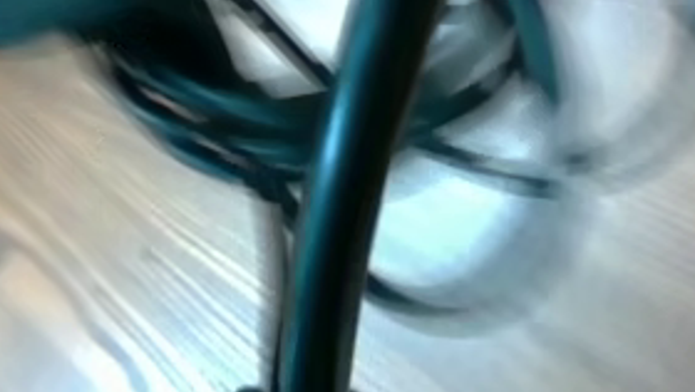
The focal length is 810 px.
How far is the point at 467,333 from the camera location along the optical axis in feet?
1.470

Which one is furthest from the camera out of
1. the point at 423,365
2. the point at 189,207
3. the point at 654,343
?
the point at 189,207

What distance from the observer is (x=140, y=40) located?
0.172 m

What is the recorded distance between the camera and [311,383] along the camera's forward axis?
85 millimetres

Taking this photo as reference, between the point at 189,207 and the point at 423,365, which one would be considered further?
the point at 189,207

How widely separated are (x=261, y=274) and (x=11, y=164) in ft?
1.017

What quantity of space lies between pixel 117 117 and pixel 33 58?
0.148 metres

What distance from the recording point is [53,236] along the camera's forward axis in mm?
650

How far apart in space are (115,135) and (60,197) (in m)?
0.074

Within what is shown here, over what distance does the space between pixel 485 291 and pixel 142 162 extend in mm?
295

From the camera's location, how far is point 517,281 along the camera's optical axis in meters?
0.440

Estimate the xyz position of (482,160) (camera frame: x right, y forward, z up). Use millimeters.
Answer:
(76, 463, 21)

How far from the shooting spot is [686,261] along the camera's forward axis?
0.397m

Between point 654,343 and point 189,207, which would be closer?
point 654,343

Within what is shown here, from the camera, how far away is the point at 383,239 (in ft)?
1.596

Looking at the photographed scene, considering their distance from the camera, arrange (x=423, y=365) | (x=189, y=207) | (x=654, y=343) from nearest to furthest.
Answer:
(x=654, y=343), (x=423, y=365), (x=189, y=207)

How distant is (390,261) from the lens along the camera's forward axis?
0.482 meters

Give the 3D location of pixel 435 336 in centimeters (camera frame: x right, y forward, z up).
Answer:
(4.8, 45.8, -7.7)

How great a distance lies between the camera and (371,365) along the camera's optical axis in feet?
1.558

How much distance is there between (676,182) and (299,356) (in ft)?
1.189

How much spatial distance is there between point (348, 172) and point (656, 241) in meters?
0.360

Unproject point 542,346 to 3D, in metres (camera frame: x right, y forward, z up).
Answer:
(0.099, 0.426, -0.076)
